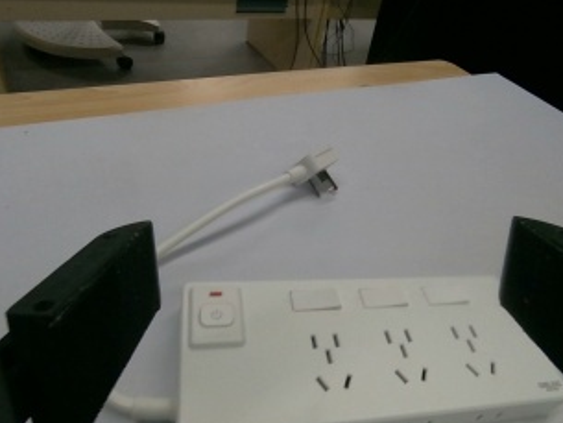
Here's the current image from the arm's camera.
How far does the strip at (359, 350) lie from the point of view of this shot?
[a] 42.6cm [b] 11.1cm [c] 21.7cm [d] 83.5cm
c

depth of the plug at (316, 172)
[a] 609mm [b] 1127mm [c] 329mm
c

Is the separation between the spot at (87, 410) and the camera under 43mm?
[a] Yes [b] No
b

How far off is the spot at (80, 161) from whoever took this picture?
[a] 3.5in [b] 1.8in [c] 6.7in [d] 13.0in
d

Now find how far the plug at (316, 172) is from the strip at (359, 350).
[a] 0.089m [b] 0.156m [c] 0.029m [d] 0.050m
b

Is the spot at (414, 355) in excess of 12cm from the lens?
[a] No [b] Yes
b

